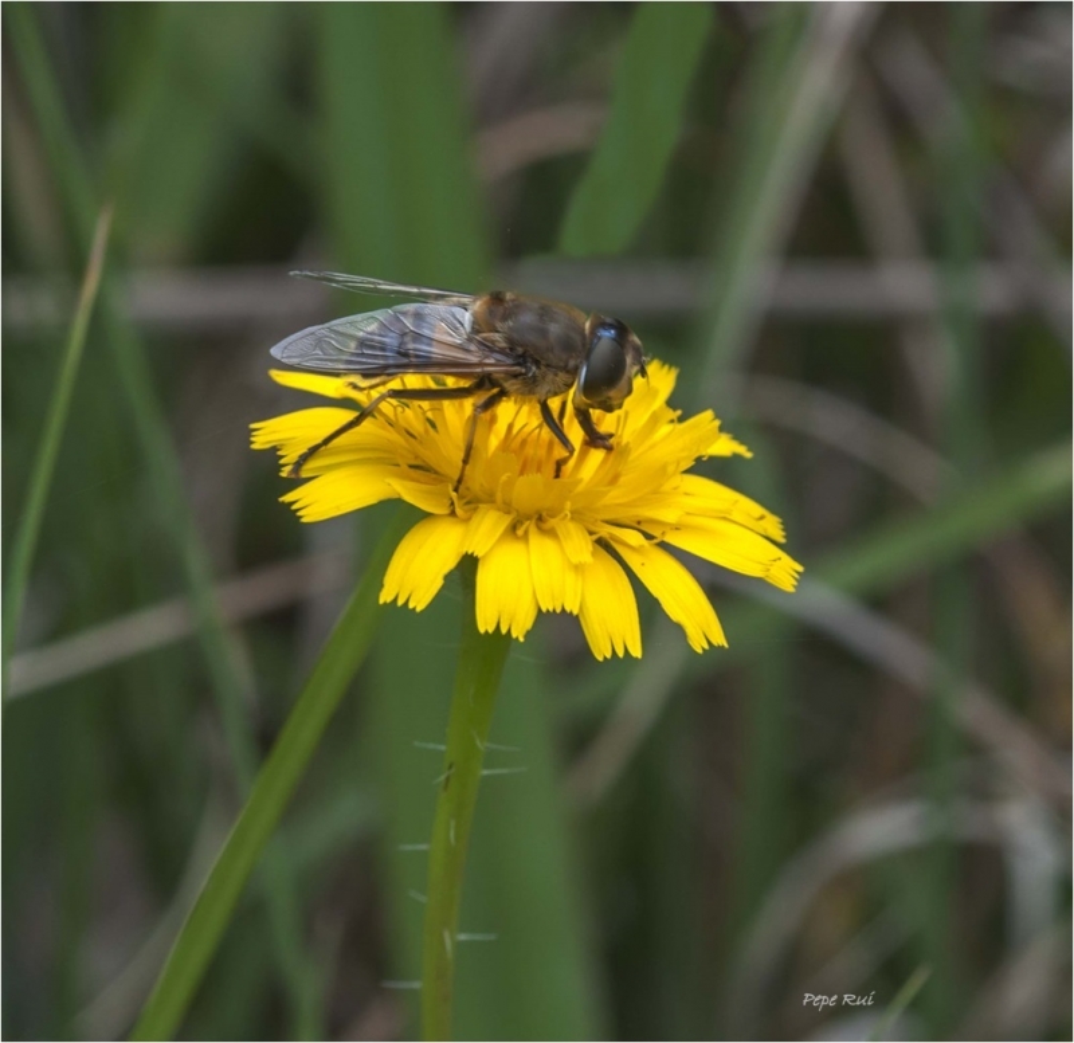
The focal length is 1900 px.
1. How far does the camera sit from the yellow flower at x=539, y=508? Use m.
0.077 m
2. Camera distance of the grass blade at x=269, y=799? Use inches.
2.8 in
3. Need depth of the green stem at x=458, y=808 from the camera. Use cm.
7.3 cm
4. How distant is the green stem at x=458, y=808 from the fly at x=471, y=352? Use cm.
2.2 cm
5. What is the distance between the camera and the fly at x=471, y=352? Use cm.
8.5 cm
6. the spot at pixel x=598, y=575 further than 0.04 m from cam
yep
